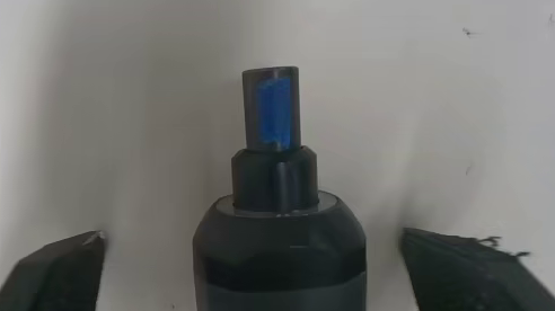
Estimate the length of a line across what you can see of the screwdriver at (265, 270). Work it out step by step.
True span ≈ 3.2 cm
Opposite edges: (194, 271), (366, 269)
Span in pixels = √((366 − 194)² + (271 − 269)²) = 172 px
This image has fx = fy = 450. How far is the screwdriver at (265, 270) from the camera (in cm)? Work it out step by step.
Depth = focal length × true span ÷ span in pixels = 450 × 3.2 ÷ 172 = 8.4 cm
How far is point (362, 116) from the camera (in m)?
0.094
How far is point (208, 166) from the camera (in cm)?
9.7
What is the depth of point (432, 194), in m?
0.099
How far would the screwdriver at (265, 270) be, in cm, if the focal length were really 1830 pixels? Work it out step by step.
Depth = focal length × true span ÷ span in pixels = 1830 × 3.2 ÷ 172 = 34.0 cm
